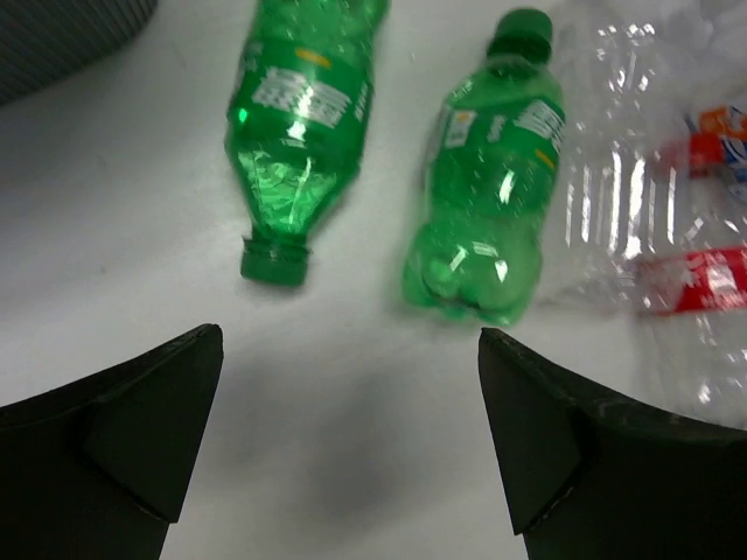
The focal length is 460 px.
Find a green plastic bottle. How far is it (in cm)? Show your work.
Position in the image: (299, 107)
Endpoints: (229, 123), (362, 147)
Apparent size = sqrt((362 - 229)^2 + (147 - 123)^2) = 135 px
Actual size ≈ 5.5 cm
Distance = focal length * actual size / apparent size = 460 * 5.5 / 135 = 18.7 cm
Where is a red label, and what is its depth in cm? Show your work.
Position in the image: (704, 280)
Endpoints: (693, 252), (698, 311)
Apparent size = sqrt((698 - 693)^2 + (311 - 252)^2) = 59 px
Actual size ≈ 3.0 cm
Distance = focal length * actual size / apparent size = 460 * 3.0 / 59 = 23.4 cm
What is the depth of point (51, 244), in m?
0.22
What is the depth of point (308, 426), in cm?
24.2
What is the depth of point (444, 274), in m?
0.19
